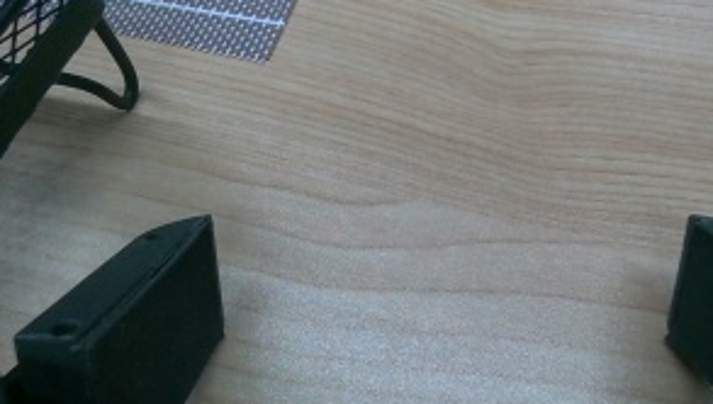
Is point (x=57, y=186) in front of point (x=137, y=290), as seen from the camera?
no
What distance is point (x=456, y=125) from the camera at? I need it in inches. Leave out the unit.
4.8
Which is the more faraway one, point (x=169, y=285) or point (x=429, y=388)?
point (x=429, y=388)
How much distance separates the camera from point (x=504, y=212)? I need it in inches. Leave out the unit.
4.3
Depth of point (x=490, y=220) from the viewer? I need it in inches. Leave out the unit.
4.3
Kindly provide the distance between point (x=456, y=125) and point (x=169, y=285). I need it in inches. Leave out the unit.
2.9
